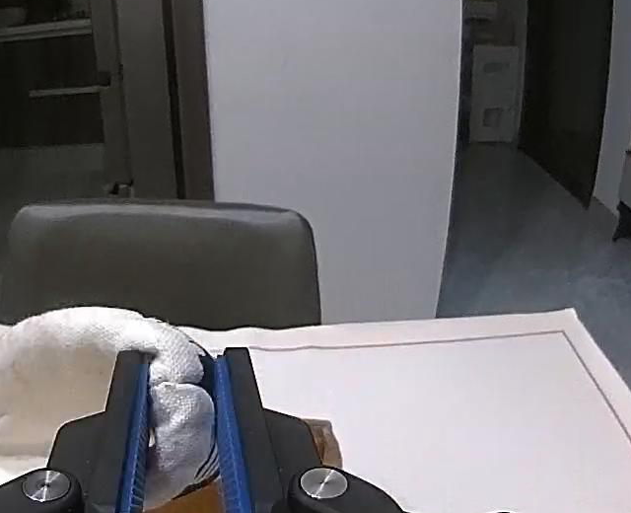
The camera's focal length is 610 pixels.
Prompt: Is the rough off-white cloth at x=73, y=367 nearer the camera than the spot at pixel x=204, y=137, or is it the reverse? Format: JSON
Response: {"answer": "rough off-white cloth at x=73, y=367"}

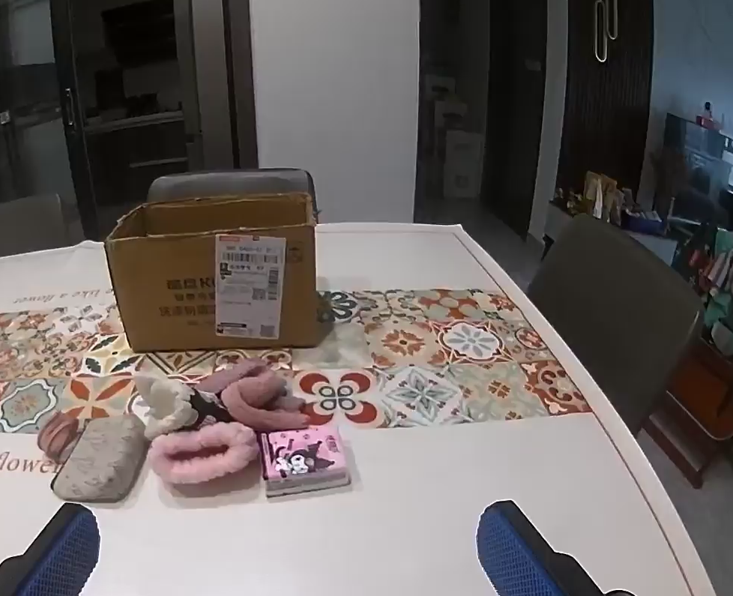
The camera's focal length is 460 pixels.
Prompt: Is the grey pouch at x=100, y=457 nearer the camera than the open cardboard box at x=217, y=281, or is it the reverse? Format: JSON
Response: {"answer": "grey pouch"}

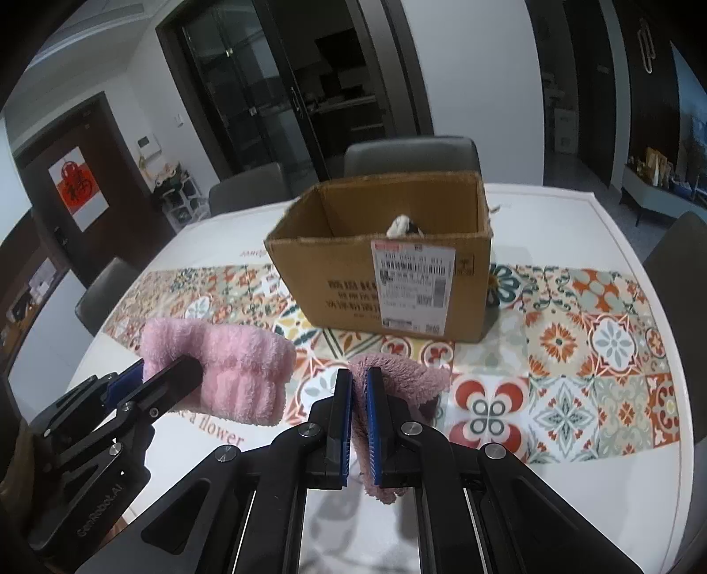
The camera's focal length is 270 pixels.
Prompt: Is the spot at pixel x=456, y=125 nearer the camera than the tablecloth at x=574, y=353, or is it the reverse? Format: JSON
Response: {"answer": "tablecloth at x=574, y=353"}

